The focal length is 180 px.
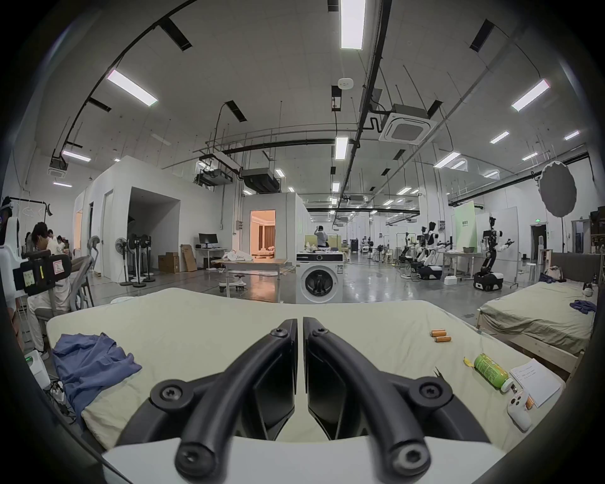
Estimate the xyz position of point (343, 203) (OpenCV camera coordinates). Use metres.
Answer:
(2.122, -2.028, 8.940)

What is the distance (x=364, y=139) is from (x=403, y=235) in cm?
487.7

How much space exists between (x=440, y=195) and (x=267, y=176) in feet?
22.643

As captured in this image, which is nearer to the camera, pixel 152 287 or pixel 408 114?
pixel 408 114

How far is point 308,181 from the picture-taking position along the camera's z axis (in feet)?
30.667

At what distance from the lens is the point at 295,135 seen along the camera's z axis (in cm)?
619.6

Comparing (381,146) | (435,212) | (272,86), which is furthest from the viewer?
(381,146)

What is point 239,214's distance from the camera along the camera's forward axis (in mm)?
7261

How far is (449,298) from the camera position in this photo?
2.445 m

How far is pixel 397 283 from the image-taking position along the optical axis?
4.002m

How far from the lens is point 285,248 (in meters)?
7.304

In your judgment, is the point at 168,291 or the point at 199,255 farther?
the point at 199,255

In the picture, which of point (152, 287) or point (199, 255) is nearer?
point (152, 287)

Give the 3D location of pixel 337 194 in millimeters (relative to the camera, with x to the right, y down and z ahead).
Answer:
(1775, -2474, 8887)

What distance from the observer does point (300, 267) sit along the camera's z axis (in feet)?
7.273

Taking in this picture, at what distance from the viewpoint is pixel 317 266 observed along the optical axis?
7.174ft

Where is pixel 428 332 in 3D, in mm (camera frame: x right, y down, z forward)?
(557, 401, 604)

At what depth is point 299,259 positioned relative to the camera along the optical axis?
222.6 centimetres

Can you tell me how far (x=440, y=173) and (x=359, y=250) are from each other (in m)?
5.226

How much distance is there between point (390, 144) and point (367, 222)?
3949 mm

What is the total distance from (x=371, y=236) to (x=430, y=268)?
15.379ft

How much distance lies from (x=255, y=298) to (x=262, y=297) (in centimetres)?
13.2

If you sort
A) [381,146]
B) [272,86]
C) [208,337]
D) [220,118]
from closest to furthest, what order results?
[208,337] → [272,86] → [220,118] → [381,146]
